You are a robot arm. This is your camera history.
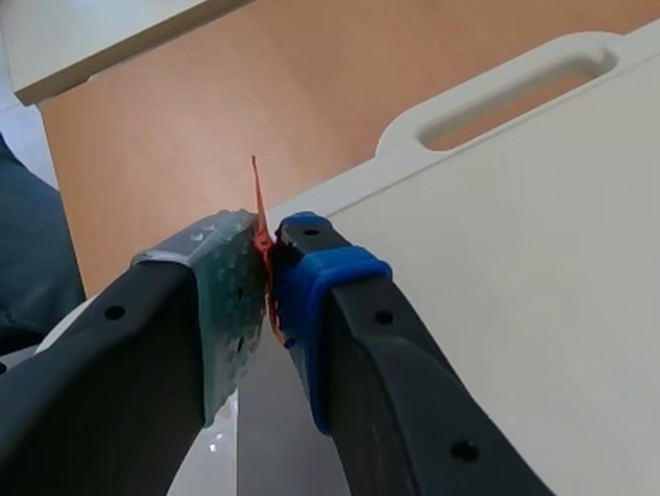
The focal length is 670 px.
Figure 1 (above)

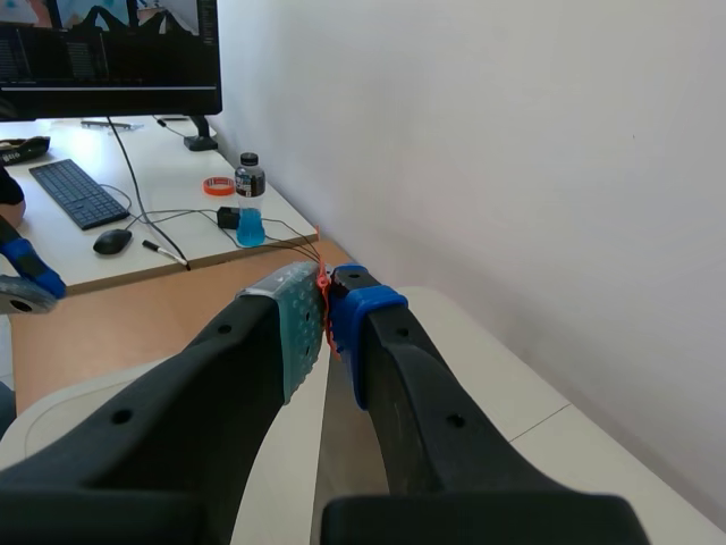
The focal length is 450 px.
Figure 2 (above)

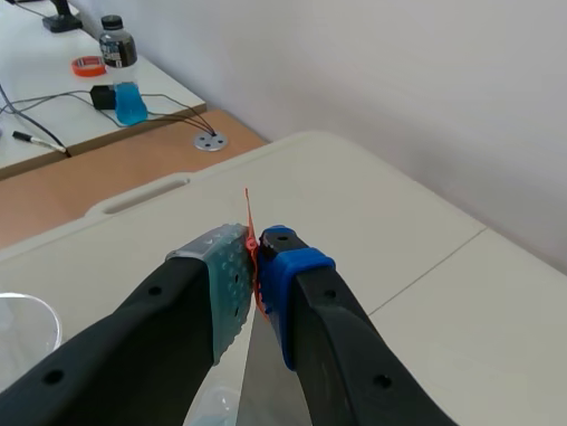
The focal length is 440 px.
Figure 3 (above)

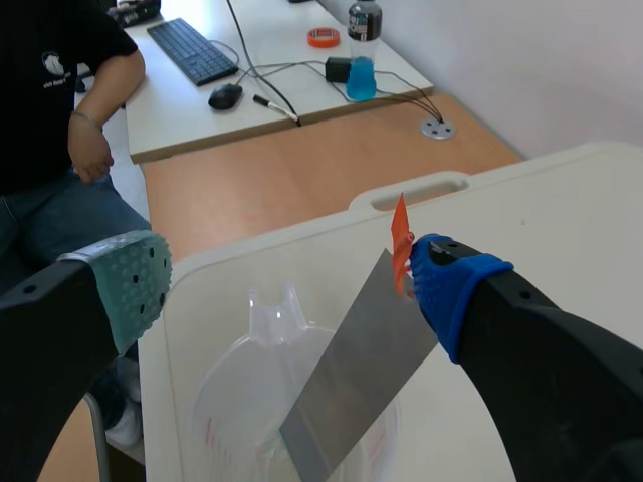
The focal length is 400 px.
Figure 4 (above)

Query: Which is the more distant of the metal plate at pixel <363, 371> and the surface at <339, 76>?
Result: The surface at <339, 76>.
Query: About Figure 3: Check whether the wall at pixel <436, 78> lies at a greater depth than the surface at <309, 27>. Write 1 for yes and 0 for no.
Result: 0
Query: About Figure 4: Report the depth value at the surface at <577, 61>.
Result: Around 60.8 cm.
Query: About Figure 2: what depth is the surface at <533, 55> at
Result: 59.9 cm from the camera.
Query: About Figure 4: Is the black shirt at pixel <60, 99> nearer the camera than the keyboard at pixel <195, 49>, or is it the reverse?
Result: The black shirt.
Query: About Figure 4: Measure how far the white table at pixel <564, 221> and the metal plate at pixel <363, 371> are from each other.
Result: approx 27.6 cm
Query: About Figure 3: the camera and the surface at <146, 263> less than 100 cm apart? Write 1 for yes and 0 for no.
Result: 1
